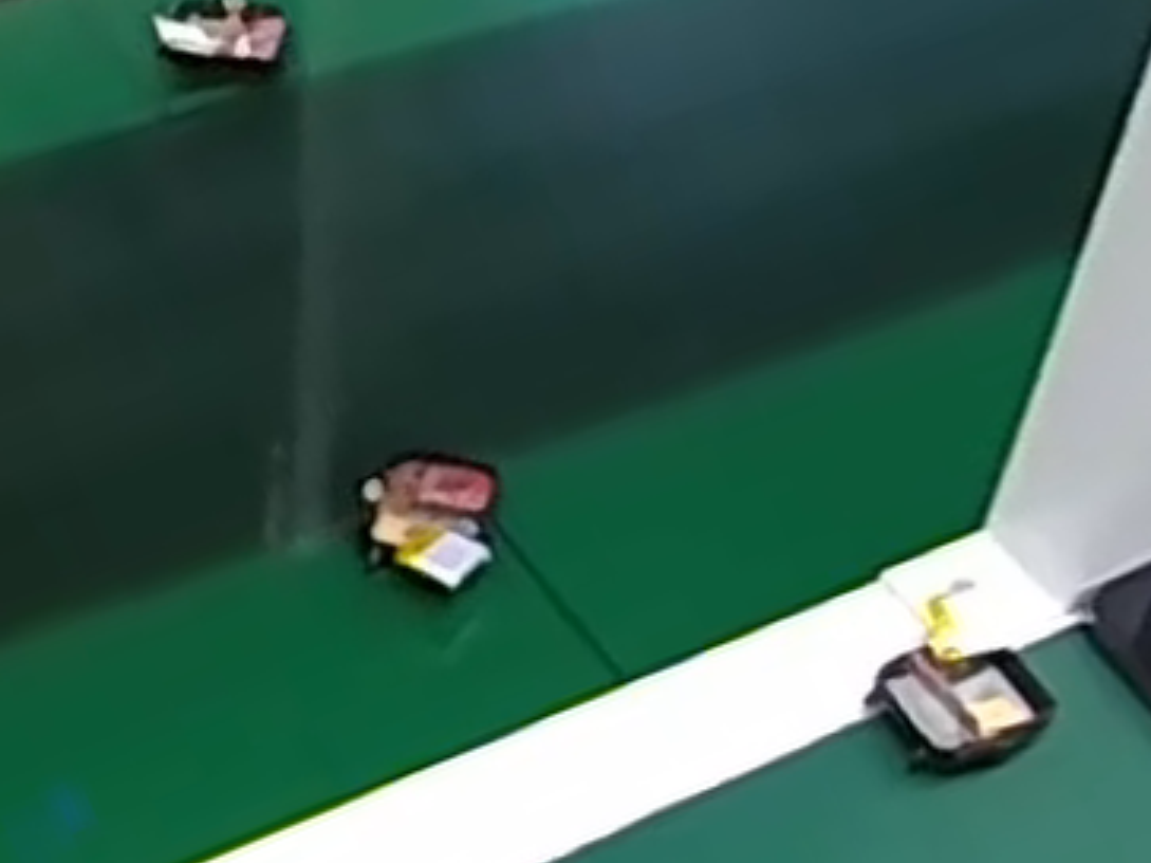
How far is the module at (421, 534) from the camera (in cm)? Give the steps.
Opposite edges: (358, 498), (500, 498)
Physical size ≈ 4.2 cm
Size in pixels = 500 − 358 = 142 px
Focal length ≈ 2170 px
Depth = focal length × physical size ÷ size in pixels = 2170 × 4.2 ÷ 142 = 64.2 cm
